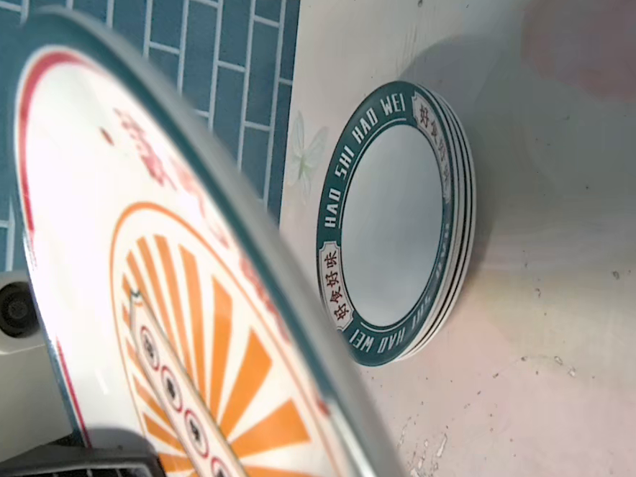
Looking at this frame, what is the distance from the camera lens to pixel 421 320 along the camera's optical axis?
0.277 m

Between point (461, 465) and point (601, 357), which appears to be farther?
point (461, 465)

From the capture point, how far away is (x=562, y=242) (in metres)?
0.238

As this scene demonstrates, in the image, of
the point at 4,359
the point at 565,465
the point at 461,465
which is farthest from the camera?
the point at 461,465

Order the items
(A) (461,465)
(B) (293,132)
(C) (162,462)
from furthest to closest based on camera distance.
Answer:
(B) (293,132) → (A) (461,465) → (C) (162,462)

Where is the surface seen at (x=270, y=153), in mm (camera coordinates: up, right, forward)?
(105, -63, 675)

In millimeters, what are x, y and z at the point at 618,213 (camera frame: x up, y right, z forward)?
(10, 135, 214)

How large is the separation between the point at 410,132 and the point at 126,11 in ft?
1.456

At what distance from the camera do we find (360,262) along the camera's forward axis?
359 mm

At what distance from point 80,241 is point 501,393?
0.733ft

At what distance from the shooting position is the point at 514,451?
0.820ft

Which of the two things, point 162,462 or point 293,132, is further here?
point 293,132

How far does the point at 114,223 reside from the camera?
11.9 cm

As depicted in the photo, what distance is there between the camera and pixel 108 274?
0.133 meters

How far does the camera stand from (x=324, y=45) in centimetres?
53.8

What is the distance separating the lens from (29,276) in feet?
0.615

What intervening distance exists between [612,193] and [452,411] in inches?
6.05

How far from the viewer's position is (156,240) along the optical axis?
10.3cm

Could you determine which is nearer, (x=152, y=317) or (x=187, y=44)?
(x=152, y=317)

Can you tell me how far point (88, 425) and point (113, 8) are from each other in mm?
544

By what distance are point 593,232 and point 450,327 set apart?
0.357 ft

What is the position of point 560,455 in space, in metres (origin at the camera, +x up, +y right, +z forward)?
(-0.099, 0.118, 0.225)

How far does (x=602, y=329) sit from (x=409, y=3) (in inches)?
11.02
